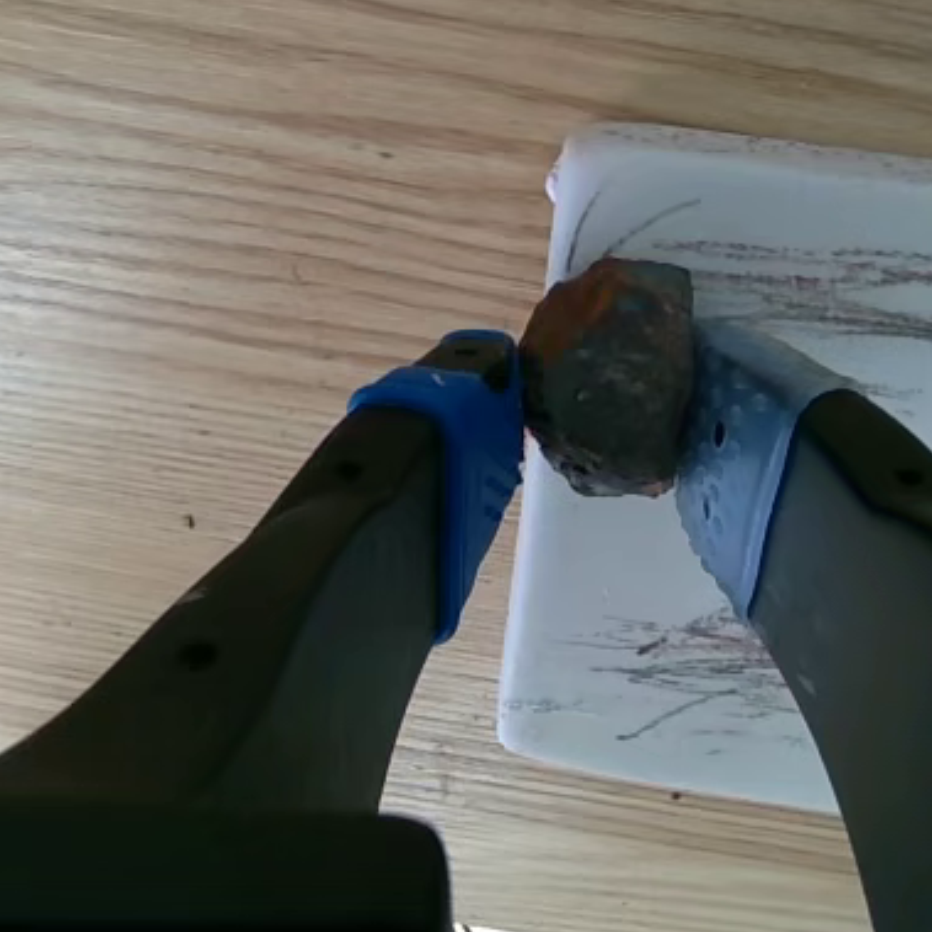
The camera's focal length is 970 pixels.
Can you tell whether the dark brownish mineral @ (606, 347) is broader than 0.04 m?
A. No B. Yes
A
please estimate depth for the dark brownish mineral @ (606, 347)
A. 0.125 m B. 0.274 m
A
